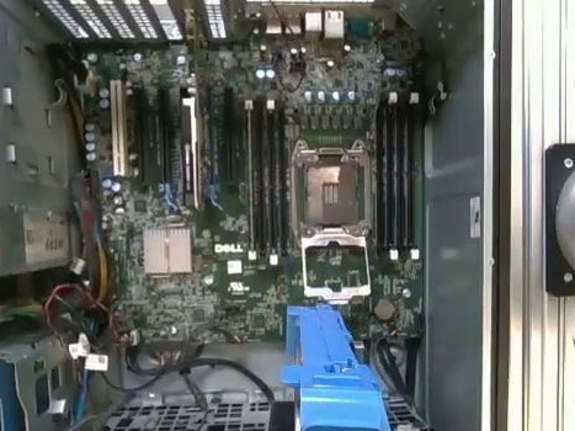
Prompt: Quick check: width of the motherboard, in millimeters?
Response: 303 millimetres

Prompt: What distance separates the motherboard from the camera, in millimeters?
Response: 457 millimetres

